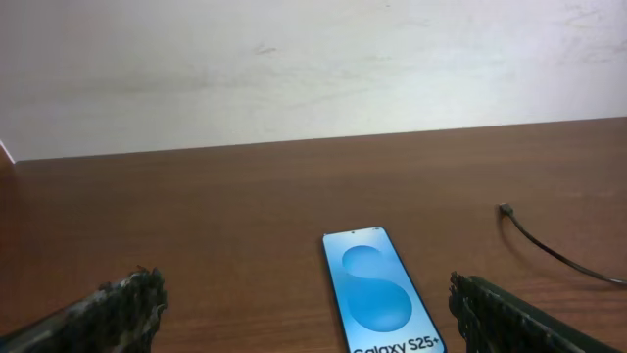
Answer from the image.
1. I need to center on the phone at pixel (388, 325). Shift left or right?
right
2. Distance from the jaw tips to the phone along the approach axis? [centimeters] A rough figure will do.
11 cm
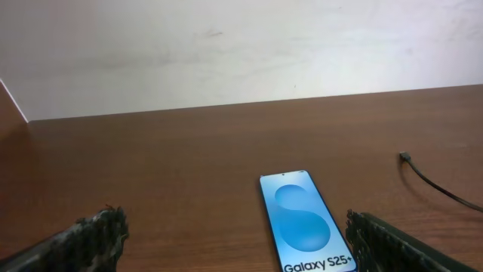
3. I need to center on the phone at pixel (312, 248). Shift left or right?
right
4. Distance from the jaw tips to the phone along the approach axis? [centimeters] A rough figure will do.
11 cm
